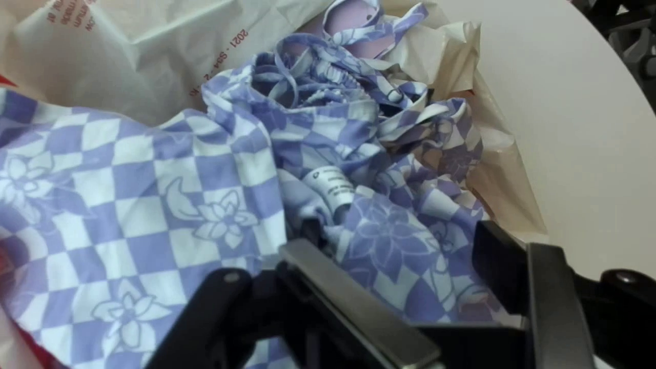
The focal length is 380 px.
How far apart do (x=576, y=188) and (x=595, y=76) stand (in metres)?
0.108

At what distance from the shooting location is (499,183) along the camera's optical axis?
0.299 metres

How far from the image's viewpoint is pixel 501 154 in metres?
0.282

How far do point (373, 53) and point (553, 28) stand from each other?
0.229 meters

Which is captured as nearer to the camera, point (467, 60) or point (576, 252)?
point (467, 60)

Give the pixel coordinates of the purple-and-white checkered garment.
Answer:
(210, 190)

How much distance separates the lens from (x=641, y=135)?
38.8 cm

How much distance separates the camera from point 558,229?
374 mm

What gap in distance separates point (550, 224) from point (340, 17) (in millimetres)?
294

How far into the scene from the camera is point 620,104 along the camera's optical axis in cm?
37.4

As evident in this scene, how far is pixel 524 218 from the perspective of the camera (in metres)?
0.309

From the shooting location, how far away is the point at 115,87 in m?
0.200

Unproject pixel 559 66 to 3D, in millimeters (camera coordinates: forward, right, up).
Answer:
(345, 211, 110)

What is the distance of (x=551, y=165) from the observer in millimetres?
360

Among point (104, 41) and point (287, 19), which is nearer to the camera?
point (104, 41)

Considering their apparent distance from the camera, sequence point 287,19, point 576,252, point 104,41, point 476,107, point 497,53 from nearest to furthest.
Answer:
point 104,41, point 287,19, point 476,107, point 497,53, point 576,252

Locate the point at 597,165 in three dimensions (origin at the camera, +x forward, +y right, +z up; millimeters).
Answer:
(376, 268, 21)

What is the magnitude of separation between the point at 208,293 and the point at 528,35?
0.350 m
